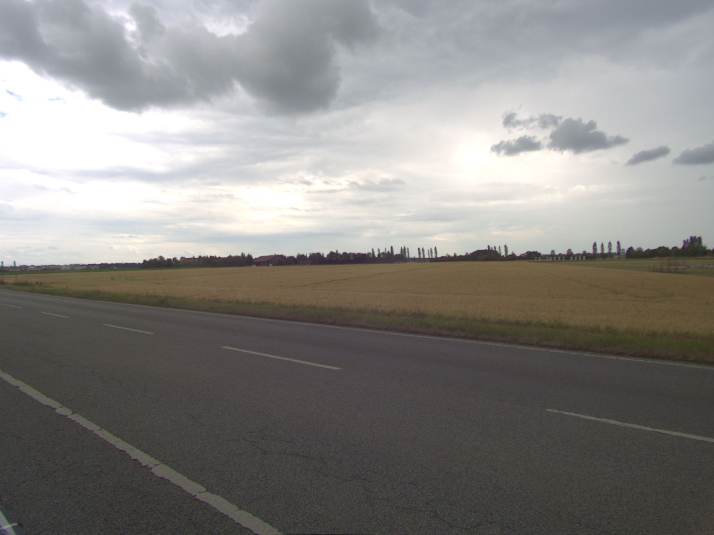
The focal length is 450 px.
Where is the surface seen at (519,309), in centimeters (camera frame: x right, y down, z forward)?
(545, 137, 1544)

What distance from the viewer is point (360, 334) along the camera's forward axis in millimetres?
10550

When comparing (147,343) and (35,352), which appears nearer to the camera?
(35,352)

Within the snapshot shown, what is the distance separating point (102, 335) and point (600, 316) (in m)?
13.3

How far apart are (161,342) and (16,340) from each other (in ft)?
11.6

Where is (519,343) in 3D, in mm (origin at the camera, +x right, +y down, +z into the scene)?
(3258, 1480, 9228)

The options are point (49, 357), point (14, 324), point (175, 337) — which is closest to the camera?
point (49, 357)

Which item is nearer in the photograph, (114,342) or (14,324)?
(114,342)

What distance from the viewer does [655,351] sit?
26.1 ft

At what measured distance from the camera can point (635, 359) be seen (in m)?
7.63

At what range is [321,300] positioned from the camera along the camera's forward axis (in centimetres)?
2070

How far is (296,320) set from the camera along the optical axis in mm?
13276

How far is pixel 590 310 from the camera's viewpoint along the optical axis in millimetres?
15072

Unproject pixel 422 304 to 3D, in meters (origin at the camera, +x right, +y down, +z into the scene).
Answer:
(2.57, 1.42, 17.78)

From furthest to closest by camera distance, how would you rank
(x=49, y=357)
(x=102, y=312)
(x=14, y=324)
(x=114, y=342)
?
(x=102, y=312)
(x=14, y=324)
(x=114, y=342)
(x=49, y=357)

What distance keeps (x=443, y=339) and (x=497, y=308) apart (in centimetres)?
670

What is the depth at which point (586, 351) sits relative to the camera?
27.5 ft

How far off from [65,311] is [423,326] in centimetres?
1440

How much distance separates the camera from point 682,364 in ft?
23.7

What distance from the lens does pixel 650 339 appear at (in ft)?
30.1

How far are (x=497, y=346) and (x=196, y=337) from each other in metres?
6.46

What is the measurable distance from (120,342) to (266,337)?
310cm

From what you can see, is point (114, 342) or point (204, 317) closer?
point (114, 342)
